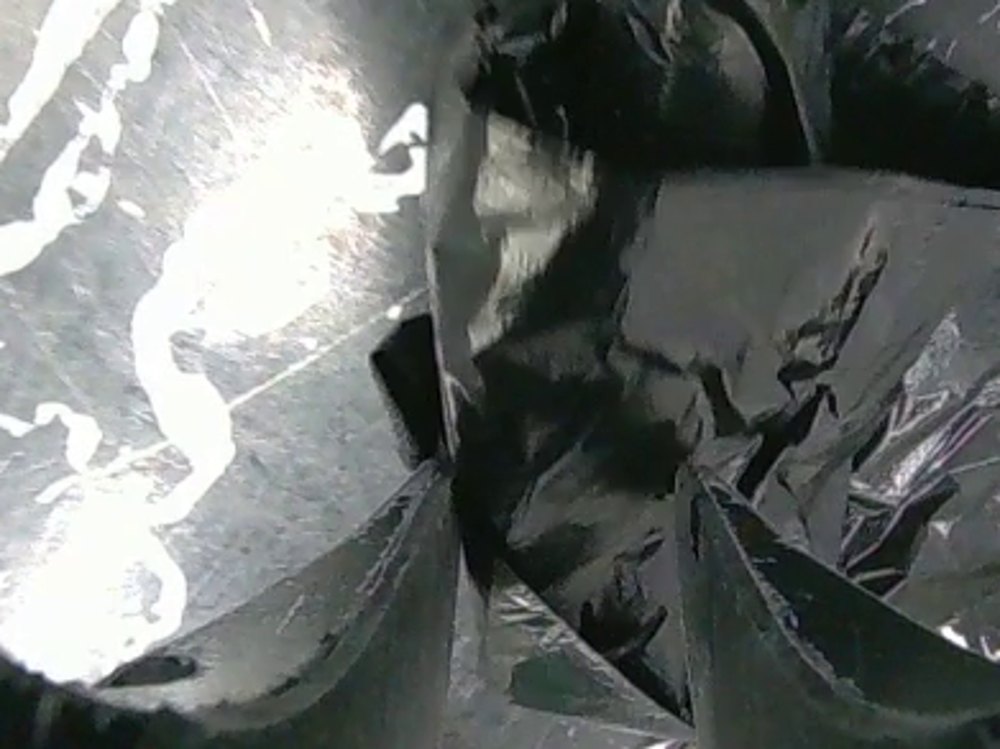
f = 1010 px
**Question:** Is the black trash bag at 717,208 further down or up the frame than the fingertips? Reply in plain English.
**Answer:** In the frame, the black trash bag at 717,208 appears further up.

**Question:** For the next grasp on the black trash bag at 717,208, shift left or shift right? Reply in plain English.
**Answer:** That's right.

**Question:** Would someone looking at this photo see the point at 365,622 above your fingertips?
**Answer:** No.

